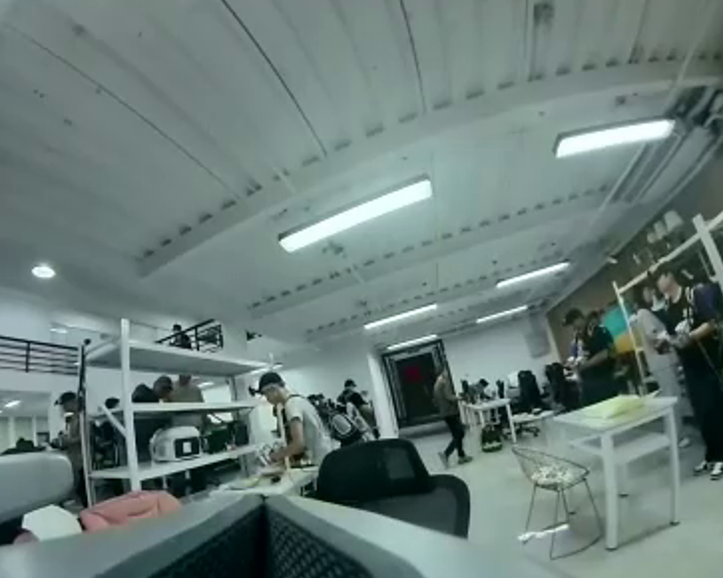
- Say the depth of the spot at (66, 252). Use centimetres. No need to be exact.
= 182
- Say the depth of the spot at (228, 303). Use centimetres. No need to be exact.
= 386
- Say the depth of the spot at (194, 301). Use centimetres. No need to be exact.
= 329
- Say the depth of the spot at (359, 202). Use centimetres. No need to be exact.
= 226
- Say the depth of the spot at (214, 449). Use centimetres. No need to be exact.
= 204
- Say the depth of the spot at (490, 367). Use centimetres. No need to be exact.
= 548
